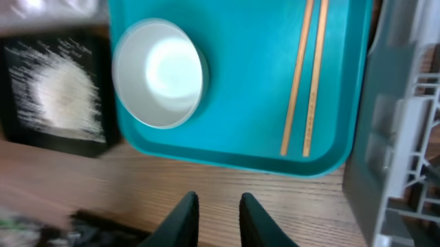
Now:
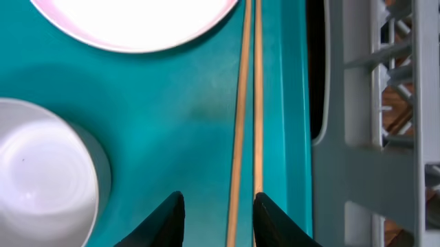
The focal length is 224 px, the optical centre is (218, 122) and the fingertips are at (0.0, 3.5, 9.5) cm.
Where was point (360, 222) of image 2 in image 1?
[385, 110]
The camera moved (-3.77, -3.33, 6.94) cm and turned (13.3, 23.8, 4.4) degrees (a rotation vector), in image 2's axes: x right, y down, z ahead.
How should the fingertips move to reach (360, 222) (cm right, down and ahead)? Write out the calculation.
In image 1: (385, 110)
Lens distortion: small
Corrected for the turn = (385, 110) rotated by (-13.3, -23.8, -4.4) degrees = (271, 153)
Parallax in x = 271 - 360 = -89 px
Pixels from centre = 271 - 218 = 53 px
Depth = (focal length * move right - pixels from centre * move ahead) / parallax = (224 * (-3.77) - 53 * 6.94) / (-89) = (-844.48 - 367.82) / (-89) = -1212.3 / (-89) = 13.6 cm
Right of the camera: about 8.8 cm
Down from the camera: about 6.2 cm
From the fingertips = (right, down, depth) - fingertips = (8.8, 6.2, 13.6) - (0.0, 3.5, 9.5) = (8.8, 2.7, 4.1) cm
Would the fingertips close on that exact spot? no
